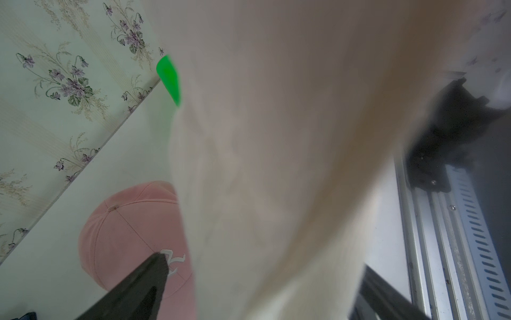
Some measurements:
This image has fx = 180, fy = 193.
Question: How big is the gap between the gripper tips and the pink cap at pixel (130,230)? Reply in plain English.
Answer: 23.0 centimetres away.

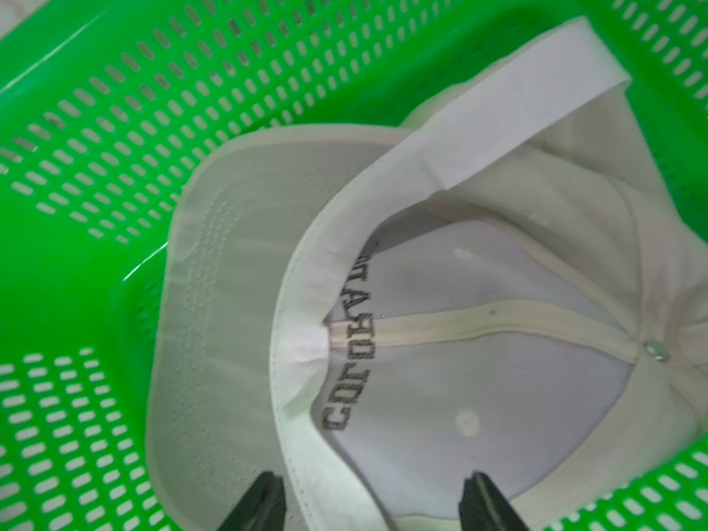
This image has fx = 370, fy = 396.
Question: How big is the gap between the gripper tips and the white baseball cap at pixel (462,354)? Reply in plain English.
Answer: 6.1 centimetres away.

